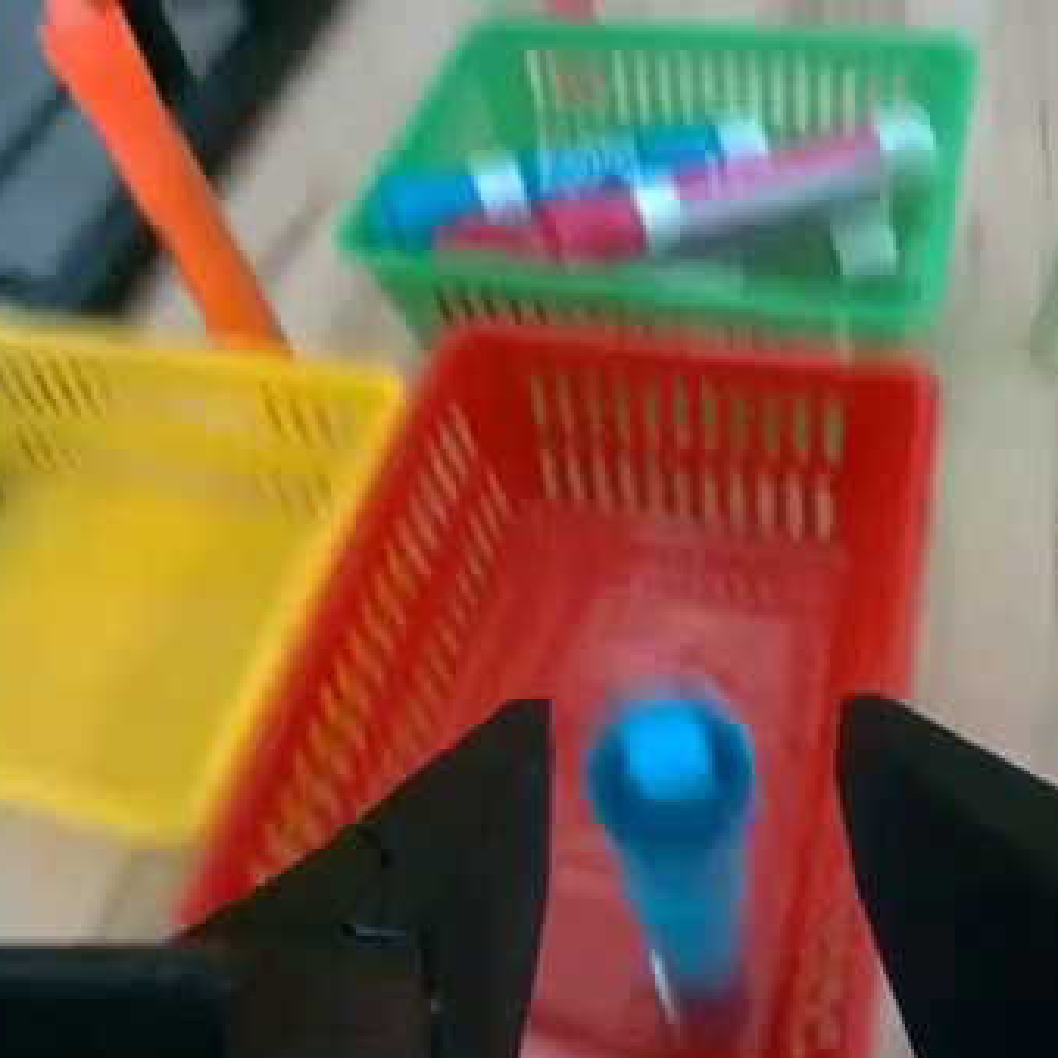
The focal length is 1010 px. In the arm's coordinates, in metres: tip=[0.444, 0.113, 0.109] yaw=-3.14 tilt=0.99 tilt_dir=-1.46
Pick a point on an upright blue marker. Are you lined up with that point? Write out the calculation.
Upright blue marker: pixel (672, 844)
Where the gripper would land if it went straight down: (705, 747)
Offset right in the image ≈ -0.004 m
Offset up in the image ≈ -0.010 m
Image right, in the arm's axes = (cos(yaw), sin(yaw)) = (cos(-3.14), sin(-3.14)) = (-1.000, -0.002)
Image up, in the arm's axes = (-sin(yaw), cos(yaw)) = (0.002, -1.000)
Move = offset right * image right + offset up * image up = -0.004 * (-1.000, -0.002) + (-0.010) * (0.002, -1.000) = (0.004, 0.010) m
New position = tip + move = (0.444, 0.113) + (0.004, 0.010) = (0.448, 0.123) m
Distance to move = sqrt(0.004^2 + 0.010^2) = 0.011 m
Lined up (within 0.02 m)? 0.011 < 0.02, so yes
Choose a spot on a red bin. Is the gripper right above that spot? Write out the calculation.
Red bin: pixel (653, 513)
Where the gripper would land if it went straight down: (705, 747)
Offset right in the image ≈ -0.017 m
Offset up in the image ≈ 0.119 m
Image right, in the arm's axes = (cos(yaw), sin(yaw)) = (cos(-3.14), sin(-3.14)) = (-1.000, -0.002)
Image up, in the arm's axes = (-sin(yaw), cos(yaw)) = (0.002, -1.000)
Move = offset right * image right + offset up * image up = -0.017 * (-1.000, -0.002) + 0.119 * (0.002, -1.000) = (0.017, -0.119) m
New position = tip + move = (0.444, 0.113) + (0.017, -0.119) = (0.461, -0.006) m
Distance to move = sqrt(0.017^2 + (-0.119)^2) = 0.120 m
Lined up (within 0.02 m)? 0.120 >= 0.02, so no
